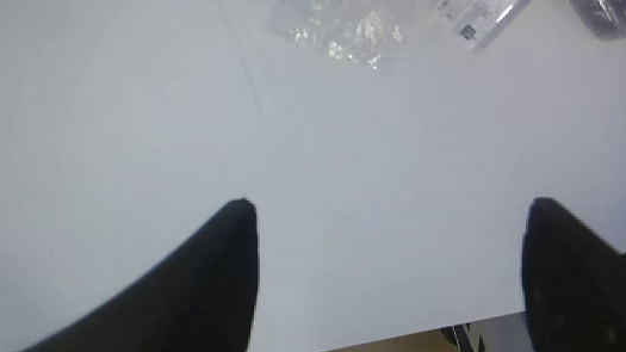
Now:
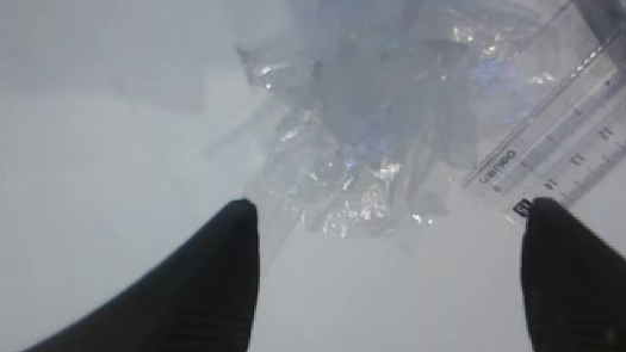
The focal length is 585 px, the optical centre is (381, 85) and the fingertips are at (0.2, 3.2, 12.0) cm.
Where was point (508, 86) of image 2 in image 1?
out of view
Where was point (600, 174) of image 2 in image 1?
[519, 7]
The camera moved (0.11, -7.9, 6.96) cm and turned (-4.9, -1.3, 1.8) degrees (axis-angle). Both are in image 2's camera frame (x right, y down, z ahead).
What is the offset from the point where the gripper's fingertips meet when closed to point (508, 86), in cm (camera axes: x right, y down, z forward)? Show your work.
Match in image 1: out of view, so can't triangulate
Depth by eye ≈ 16.4 cm
Right of the camera = (x - centre x) * depth / focal length = (508 - 381) * 16.4 / 585 = 3.6 cm
Down from the camera = (y - centre y) * depth / focal length = (86 - 85) * 16.4 / 585 = 0.0 cm
Offset = (right, down, depth) - fingertips = (3.6, 0.0, 16.4) - (0.2, 3.2, 12.0) = (3.4, -3.2, 4.4) cm
Between the fingers? no
